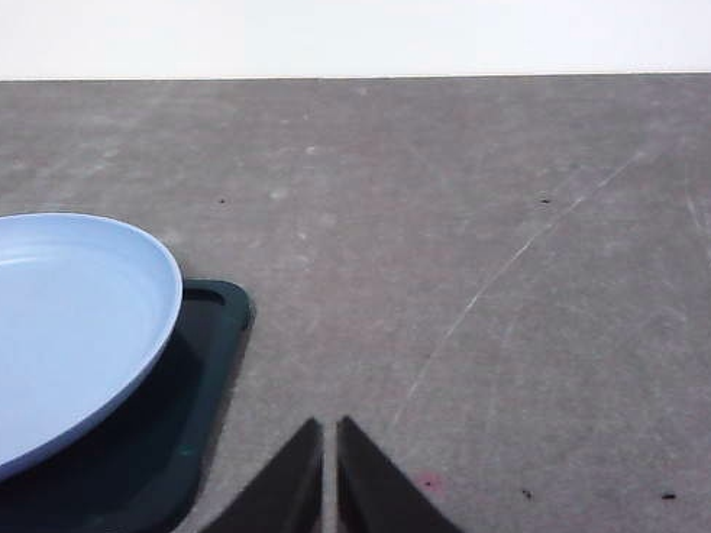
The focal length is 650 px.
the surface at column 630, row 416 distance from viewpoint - 28.6cm
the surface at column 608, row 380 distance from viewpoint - 30.5cm
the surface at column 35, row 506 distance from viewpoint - 23.8cm
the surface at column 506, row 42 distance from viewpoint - 67.0cm
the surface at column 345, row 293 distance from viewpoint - 36.5cm
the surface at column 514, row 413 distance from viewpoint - 28.7cm
